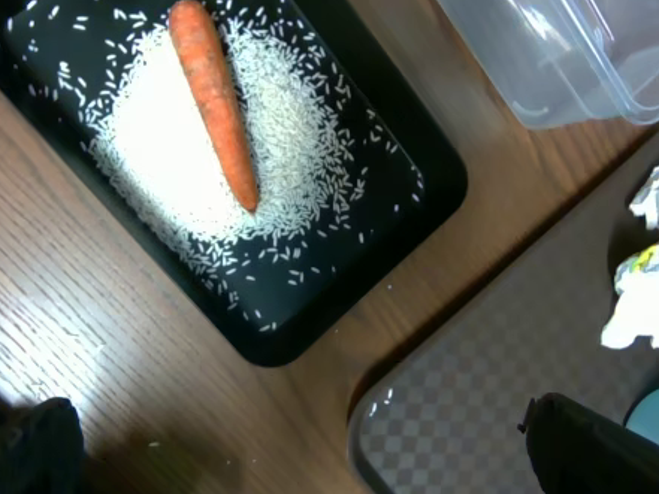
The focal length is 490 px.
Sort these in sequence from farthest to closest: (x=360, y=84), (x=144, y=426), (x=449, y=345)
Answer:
1. (x=449, y=345)
2. (x=360, y=84)
3. (x=144, y=426)

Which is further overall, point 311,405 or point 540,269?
point 540,269

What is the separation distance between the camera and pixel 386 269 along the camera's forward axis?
33.2 centimetres

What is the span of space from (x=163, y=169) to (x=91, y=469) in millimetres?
196

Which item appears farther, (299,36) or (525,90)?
(525,90)

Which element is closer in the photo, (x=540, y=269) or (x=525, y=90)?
(x=525, y=90)

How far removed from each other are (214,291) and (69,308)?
8.9 centimetres

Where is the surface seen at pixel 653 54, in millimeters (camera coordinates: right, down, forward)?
(229, -137, 355)

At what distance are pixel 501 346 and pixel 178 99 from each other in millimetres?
292

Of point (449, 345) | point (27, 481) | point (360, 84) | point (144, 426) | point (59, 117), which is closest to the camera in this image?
point (27, 481)

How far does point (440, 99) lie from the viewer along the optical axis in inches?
14.04

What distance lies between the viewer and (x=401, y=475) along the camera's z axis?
1.174 feet

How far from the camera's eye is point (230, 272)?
314 millimetres

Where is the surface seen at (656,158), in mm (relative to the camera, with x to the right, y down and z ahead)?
(268, -72, 412)

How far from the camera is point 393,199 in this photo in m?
0.346

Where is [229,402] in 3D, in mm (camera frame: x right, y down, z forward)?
(-67, 104, 321)

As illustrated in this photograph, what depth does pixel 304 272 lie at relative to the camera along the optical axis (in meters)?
0.329

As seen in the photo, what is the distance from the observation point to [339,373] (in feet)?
1.124

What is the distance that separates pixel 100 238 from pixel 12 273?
0.179 feet

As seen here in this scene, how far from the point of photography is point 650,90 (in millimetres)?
306

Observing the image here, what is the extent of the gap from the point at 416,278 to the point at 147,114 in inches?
8.40

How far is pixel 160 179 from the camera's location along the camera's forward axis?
297 mm

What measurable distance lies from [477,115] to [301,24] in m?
0.145
